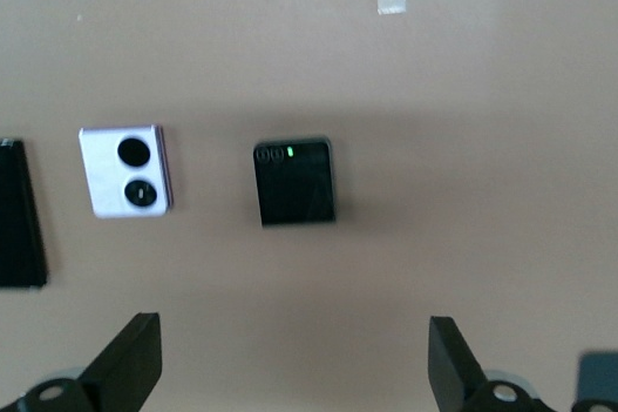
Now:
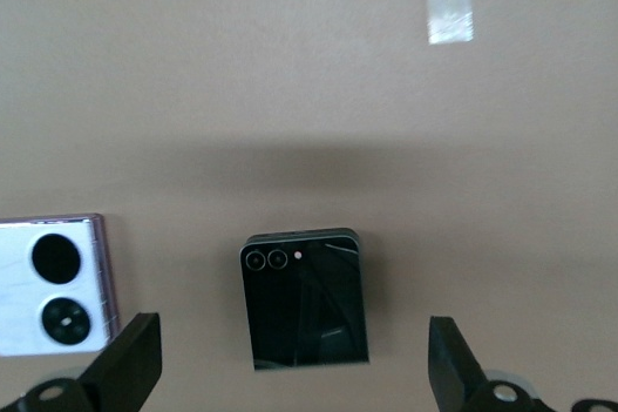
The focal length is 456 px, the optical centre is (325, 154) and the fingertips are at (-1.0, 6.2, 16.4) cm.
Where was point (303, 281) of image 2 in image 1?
[294, 169]
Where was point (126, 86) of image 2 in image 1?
[177, 39]
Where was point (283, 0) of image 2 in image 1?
out of view
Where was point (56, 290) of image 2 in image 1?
[134, 173]
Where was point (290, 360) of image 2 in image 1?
[285, 219]
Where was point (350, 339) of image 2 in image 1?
[323, 206]
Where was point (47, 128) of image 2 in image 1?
[125, 67]
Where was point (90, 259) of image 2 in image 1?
[156, 154]
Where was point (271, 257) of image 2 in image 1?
[273, 154]
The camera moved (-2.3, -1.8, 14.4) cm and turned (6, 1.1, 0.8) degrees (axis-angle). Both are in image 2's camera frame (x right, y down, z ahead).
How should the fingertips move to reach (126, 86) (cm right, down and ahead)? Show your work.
In image 1: (177, 39)
Lens distortion: small
Corrected for the turn = (177, 39) rotated by (-6, -1.1, -0.8) degrees = (169, 90)
Disparity in x = 169 - 126 = 43 px
Pixels from centre = 169 - 325 = -156 px
Depth = (focal length × move right - pixels from centre × move ahead) / disparity = (456 × (-2.3) - (-156) × 14.4) / 43 = (-1048.8 - (-2246.4)) / 43 = 1197.6 / 43 = 27.9 cm
Right of the camera = (x - centre x) × depth / focal length = (126 - 325) × 27.9 / 456 = -12.2 cm
Down from the camera = (y - centre y) × depth / focal length = (86 - 154) × 27.9 / 456 = -4.2 cm
From the fingertips = (right, down, depth) - fingertips = (-12.2, -4.2, 27.9) - (-1.0, 6.2, 16.4) = (-11.2, -10.4, 11.5) cm
If I closed now, would that point be between the fingertips? no
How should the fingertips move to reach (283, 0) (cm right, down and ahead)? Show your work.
In image 1: out of view, so can't triangulate
Estimated depth ≈ 26.1 cm
Right of the camera = (x - centre x) × depth / focal length = (283 - 325) × 26.1 / 456 = -2.4 cm
Down from the camera = (y - centre y) × depth / focal length = (0 - 154) × 26.1 / 456 = -8.8 cm
From the fingertips = (right, down, depth) - fingertips = (-2.4, -8.8, 26.1) - (-1.0, 6.2, 16.4) = (-1.4, -15.0, 9.7) cm
If I closed now, would that point be between the fingertips? no
